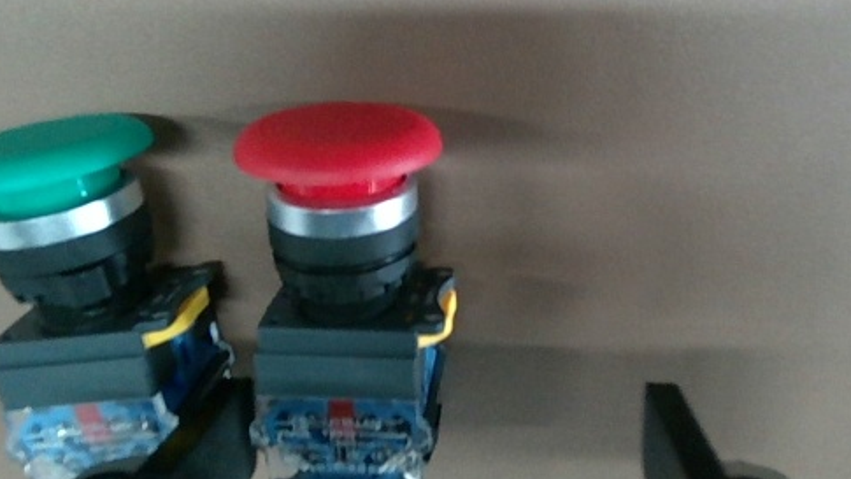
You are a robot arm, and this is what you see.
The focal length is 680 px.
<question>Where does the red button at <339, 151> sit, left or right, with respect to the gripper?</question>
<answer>Left.</answer>
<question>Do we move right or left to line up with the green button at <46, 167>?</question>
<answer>Left.</answer>
